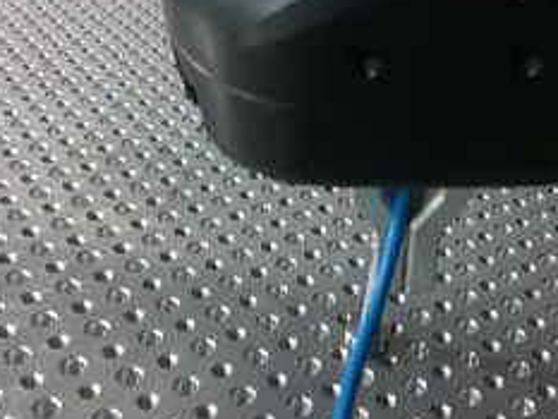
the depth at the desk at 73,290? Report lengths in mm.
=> That's 300 millimetres.
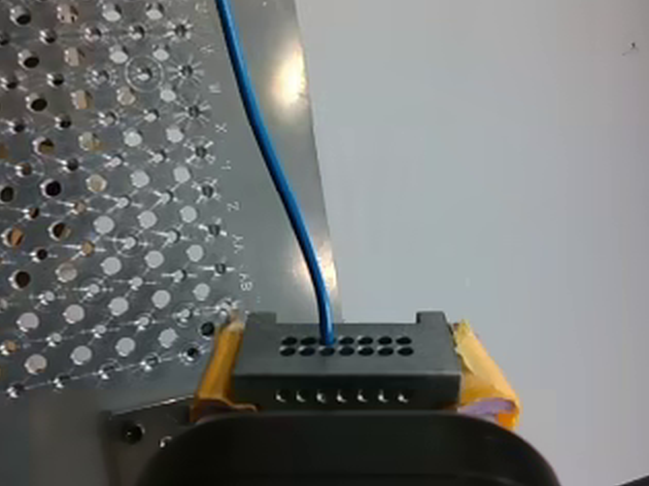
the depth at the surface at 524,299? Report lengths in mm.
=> That's 398 millimetres.
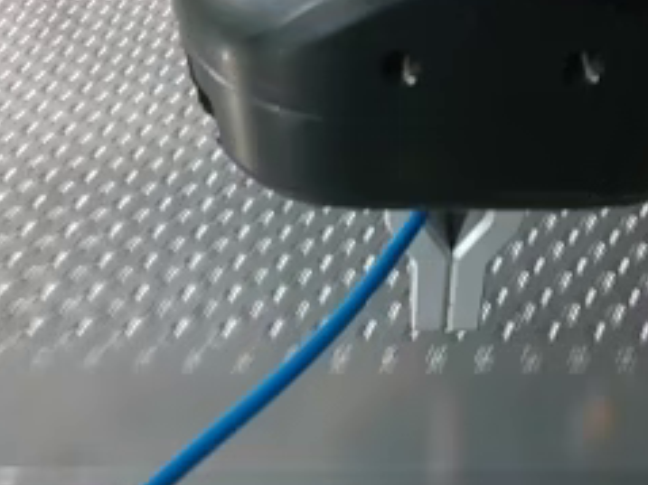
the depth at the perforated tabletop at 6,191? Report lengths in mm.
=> That's 421 millimetres.
